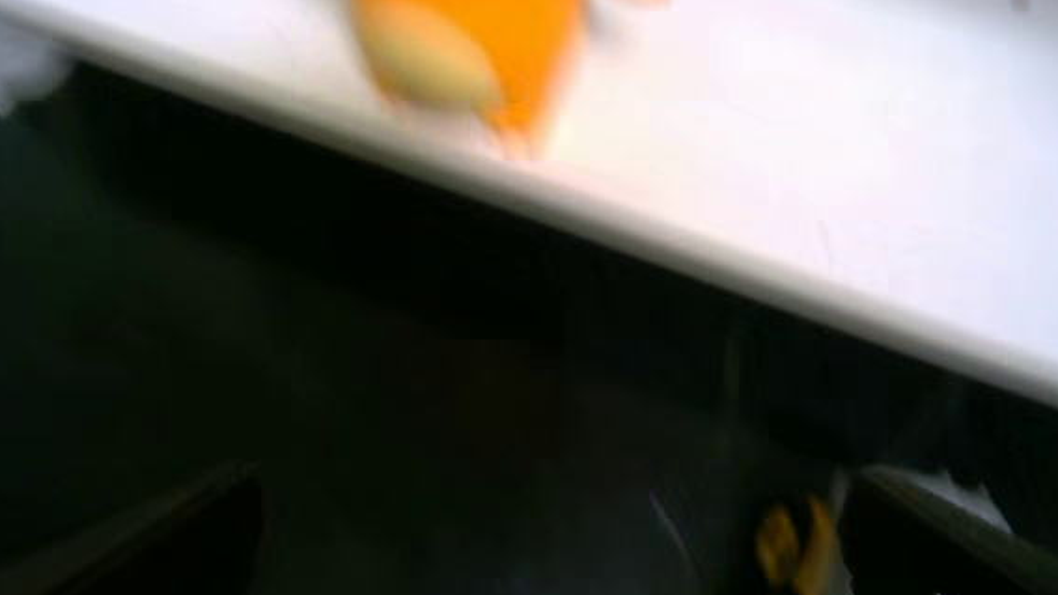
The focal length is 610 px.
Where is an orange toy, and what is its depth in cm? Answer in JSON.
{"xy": [465, 40], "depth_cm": 16.6}
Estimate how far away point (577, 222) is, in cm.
20.6
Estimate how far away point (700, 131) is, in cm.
21.4
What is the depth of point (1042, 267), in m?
0.20
